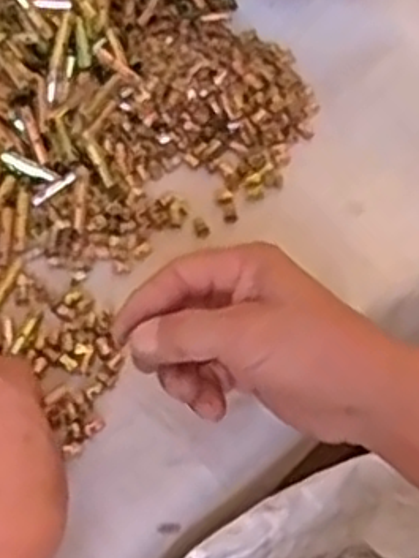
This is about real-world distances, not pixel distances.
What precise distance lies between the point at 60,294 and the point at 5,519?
184mm

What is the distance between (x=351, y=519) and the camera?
52.9 centimetres

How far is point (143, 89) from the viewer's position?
2.024ft

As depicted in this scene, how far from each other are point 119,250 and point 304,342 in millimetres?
173

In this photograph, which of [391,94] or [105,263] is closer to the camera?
[105,263]

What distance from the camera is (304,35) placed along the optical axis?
670 mm

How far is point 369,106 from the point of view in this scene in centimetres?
64.1

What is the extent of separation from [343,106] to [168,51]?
0.13 m

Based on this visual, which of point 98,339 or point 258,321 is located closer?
point 258,321

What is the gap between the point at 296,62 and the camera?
0.67m

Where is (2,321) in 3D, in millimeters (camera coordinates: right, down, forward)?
(-121, 25, 544)

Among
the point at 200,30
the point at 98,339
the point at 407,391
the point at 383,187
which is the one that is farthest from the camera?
the point at 200,30

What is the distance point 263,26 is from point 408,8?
0.354ft

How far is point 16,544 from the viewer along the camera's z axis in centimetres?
39.0

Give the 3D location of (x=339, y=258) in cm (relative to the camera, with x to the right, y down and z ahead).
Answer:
(8.1, -1.3, 58.3)

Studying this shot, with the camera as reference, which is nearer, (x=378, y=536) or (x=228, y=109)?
(x=378, y=536)

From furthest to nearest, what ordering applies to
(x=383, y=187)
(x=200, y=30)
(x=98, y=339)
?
(x=200, y=30), (x=383, y=187), (x=98, y=339)

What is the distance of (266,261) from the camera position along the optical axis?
0.46 meters

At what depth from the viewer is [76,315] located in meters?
0.55

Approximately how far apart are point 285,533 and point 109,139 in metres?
0.27

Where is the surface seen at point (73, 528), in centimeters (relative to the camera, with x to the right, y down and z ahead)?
(-7.0, 12.8, 48.8)

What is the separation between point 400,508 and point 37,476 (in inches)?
8.80

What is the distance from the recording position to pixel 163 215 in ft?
1.95
